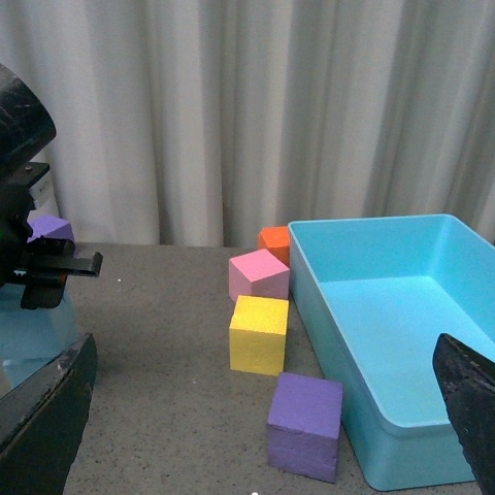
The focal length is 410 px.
> How much is the width of the purple cube? Give it in centimetres. Answer in JSON.
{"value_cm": 5.7}
> Next: overall length of the purple cube. Give it in centimetres. Answer in JSON.
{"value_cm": 8.0}
> Tell me how far into the scene the purple cube sits, measured from the camera. Give it in centimetres. Answer in JSON.
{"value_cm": 32.7}
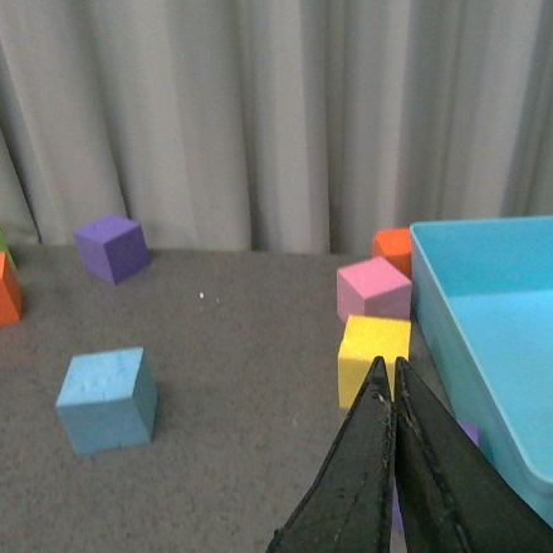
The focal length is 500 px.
> How much is the width of the lone block? Give it in centimetres. Answer in JSON.
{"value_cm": 8.1}
> Tell me how far into the scene the lone block sits, measured from the camera. Give it in centimetres. Answer in JSON.
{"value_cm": 38.6}
